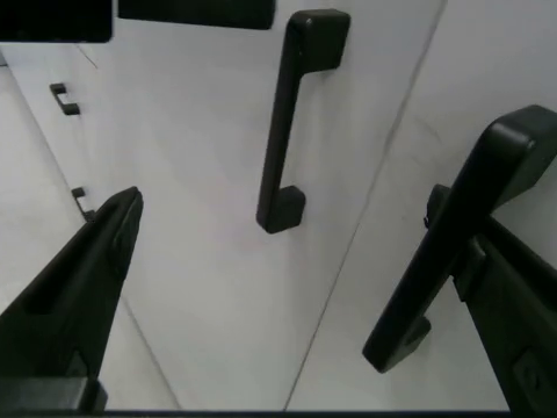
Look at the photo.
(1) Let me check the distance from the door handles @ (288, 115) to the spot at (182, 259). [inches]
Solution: 9.7 inches
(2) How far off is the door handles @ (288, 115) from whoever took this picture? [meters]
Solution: 0.136 meters
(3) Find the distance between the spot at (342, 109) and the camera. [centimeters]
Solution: 13.5 centimeters
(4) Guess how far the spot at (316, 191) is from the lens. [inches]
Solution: 6.3 inches
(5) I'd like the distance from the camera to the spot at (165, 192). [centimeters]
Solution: 34.2 centimeters
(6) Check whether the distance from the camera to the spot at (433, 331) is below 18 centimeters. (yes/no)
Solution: yes
